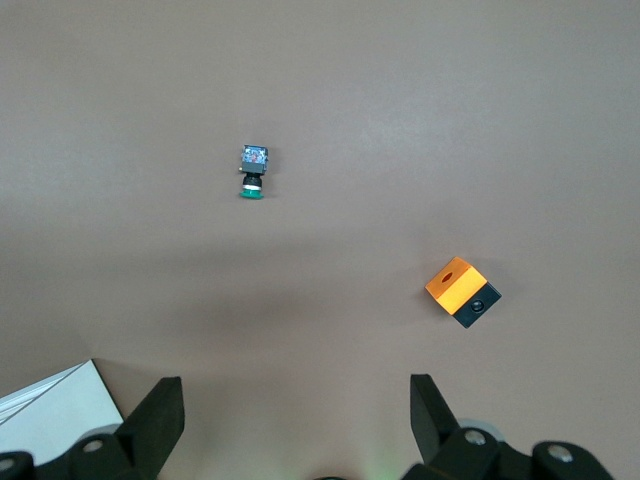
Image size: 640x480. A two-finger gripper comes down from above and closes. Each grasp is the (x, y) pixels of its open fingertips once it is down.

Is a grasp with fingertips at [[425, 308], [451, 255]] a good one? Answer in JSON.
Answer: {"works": false, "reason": "slips"}

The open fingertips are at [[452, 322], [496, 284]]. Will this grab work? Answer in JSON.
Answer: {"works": true}

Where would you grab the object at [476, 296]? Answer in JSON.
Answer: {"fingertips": [[449, 318], [477, 266]]}

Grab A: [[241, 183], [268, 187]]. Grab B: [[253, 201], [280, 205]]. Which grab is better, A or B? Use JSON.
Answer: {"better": "A", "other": "finger_hits_object"}

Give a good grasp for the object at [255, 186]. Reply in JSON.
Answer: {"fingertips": [[237, 171], [273, 173]]}

